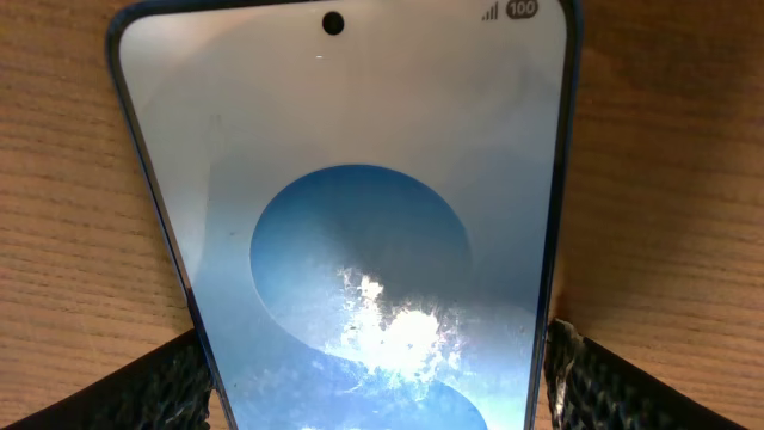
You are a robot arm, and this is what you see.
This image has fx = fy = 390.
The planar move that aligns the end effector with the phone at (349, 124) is 0.5 cm left and 5.6 cm up.
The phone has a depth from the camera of 7.0 cm.
